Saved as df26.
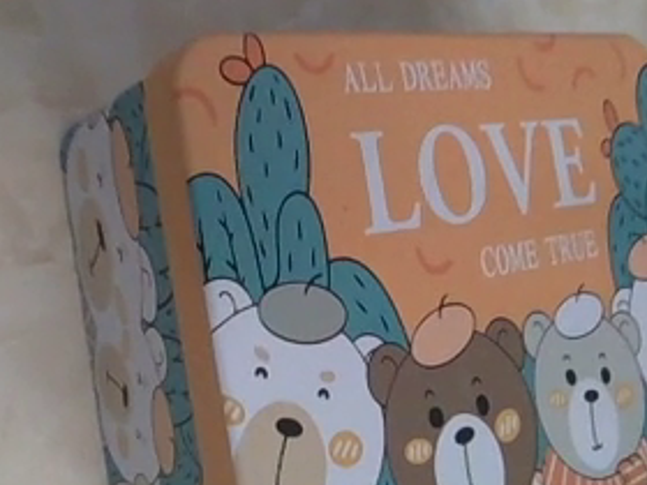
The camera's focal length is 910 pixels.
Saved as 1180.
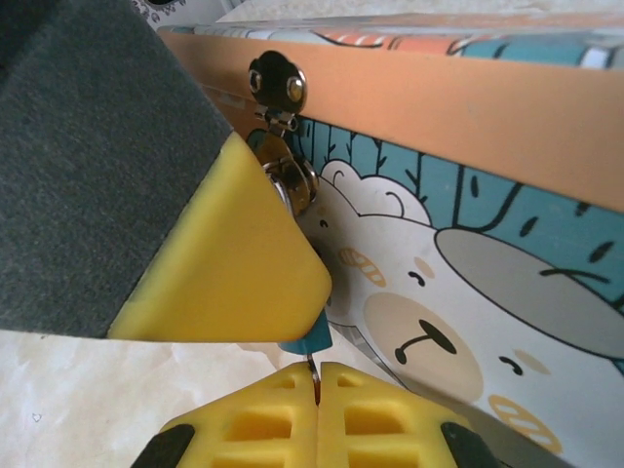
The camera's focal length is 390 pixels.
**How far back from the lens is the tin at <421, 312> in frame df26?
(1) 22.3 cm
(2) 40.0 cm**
1

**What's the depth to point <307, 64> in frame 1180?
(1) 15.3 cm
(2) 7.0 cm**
2

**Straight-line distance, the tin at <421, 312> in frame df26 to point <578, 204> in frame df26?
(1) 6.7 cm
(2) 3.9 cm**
1

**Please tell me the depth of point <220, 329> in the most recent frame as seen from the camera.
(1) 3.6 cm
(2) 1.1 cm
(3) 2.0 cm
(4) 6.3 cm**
4

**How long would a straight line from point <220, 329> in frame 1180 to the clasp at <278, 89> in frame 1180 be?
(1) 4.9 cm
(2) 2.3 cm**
1

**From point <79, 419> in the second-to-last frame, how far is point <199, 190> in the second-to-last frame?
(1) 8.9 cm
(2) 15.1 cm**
1

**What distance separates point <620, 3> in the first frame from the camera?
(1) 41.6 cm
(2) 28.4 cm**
1

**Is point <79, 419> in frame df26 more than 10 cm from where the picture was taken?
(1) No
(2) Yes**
2

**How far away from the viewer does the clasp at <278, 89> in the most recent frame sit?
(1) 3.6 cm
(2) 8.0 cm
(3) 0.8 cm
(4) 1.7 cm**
2

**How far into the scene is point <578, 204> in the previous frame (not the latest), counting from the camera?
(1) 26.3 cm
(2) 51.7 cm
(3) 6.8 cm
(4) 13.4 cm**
1

